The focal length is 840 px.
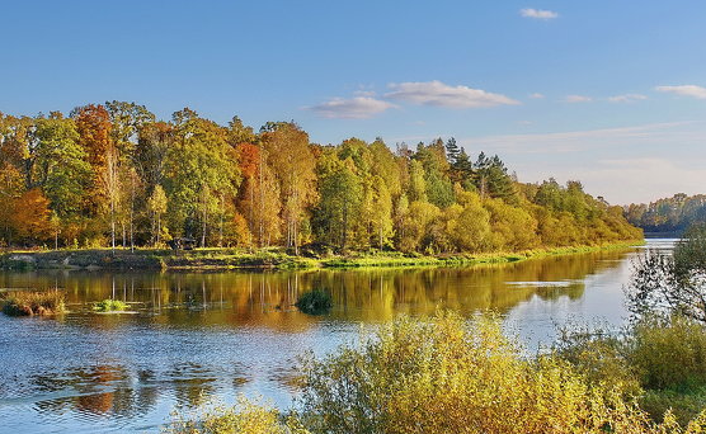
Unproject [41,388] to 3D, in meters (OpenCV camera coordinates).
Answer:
(-9.17, 5.05, 24.26)

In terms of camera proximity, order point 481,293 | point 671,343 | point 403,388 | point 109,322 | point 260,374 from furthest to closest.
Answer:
point 481,293 → point 109,322 → point 260,374 → point 671,343 → point 403,388

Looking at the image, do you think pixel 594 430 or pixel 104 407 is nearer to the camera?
pixel 594 430

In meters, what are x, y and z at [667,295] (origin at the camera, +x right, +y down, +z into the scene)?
(9.86, 2.47, 27.02)

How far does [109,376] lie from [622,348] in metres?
15.4

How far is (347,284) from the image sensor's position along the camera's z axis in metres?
65.4

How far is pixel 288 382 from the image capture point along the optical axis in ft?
82.6

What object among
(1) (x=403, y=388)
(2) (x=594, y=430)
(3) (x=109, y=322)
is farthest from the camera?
(3) (x=109, y=322)

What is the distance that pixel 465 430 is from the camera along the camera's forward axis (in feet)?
41.1

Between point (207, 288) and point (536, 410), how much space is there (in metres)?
48.1

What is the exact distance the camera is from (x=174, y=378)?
26032mm

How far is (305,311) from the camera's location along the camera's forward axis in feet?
149

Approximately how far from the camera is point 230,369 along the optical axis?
27.8 m

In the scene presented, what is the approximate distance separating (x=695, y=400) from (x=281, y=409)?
9527 mm

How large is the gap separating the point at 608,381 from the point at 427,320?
179 inches

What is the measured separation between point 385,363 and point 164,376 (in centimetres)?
1365

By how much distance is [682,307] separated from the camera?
83.1 feet

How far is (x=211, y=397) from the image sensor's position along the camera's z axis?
23015mm

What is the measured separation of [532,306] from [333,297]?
1295 cm

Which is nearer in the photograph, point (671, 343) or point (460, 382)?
point (460, 382)

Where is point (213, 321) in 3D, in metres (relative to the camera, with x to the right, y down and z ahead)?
(-6.80, 5.10, 40.55)

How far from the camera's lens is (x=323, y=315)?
43.8 metres
